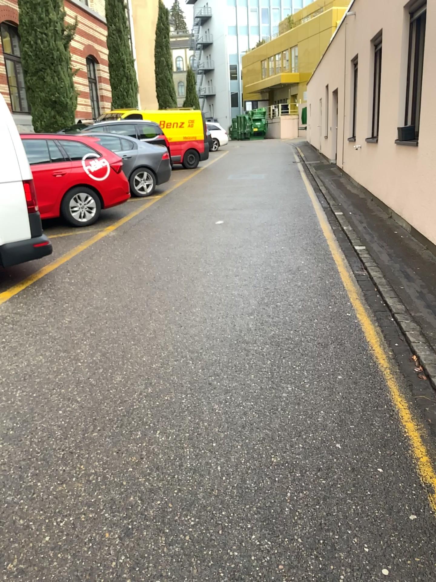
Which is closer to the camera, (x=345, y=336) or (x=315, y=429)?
(x=315, y=429)

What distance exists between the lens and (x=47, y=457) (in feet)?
7.77

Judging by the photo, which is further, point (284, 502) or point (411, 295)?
point (411, 295)

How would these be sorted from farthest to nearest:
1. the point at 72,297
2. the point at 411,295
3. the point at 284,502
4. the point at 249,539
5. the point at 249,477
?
1. the point at 72,297
2. the point at 411,295
3. the point at 249,477
4. the point at 284,502
5. the point at 249,539

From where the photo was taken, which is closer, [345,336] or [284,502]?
[284,502]

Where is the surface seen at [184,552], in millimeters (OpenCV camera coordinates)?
(-125, 1009, 1822)

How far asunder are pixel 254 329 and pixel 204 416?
3.90ft

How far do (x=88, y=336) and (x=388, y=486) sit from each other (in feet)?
7.83

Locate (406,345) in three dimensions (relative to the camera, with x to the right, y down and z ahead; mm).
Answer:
(1332, 428, 3398)

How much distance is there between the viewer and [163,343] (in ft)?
11.6

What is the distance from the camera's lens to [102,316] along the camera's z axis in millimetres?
4047

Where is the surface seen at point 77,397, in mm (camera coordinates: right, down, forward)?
(-832, 673, 2877)

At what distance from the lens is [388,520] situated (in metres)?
1.94

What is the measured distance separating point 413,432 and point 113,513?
1.53m

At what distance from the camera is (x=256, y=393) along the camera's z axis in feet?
9.44

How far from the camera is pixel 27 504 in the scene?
208cm

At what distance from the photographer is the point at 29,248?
190 inches

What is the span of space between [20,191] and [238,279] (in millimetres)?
2283

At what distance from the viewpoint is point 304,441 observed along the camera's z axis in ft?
7.99

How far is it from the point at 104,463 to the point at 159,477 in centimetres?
29

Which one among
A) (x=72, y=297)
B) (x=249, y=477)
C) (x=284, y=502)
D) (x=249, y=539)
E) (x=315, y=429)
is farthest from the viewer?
(x=72, y=297)

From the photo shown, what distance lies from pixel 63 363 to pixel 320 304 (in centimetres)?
217

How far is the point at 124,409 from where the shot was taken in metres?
2.75
